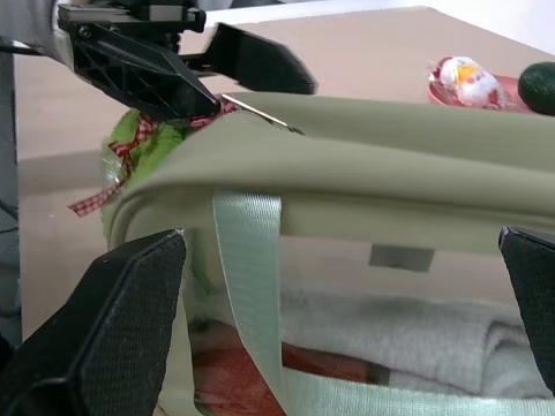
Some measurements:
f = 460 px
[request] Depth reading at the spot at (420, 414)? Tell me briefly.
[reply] Somewhere near 0.188 meters.
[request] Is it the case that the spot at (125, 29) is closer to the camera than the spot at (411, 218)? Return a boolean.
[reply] False
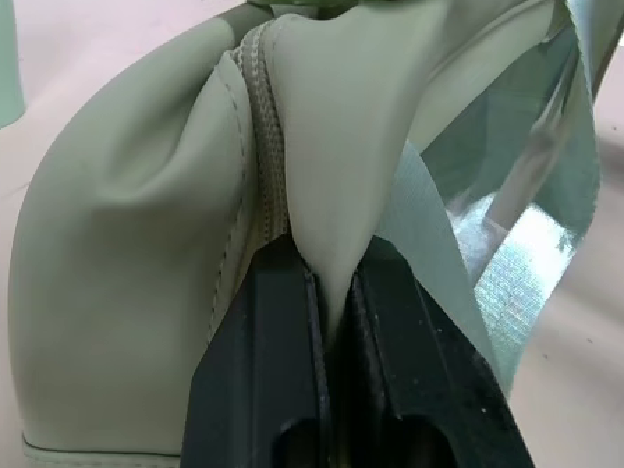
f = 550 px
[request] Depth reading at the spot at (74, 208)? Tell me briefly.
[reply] Somewhere near 0.090 meters.
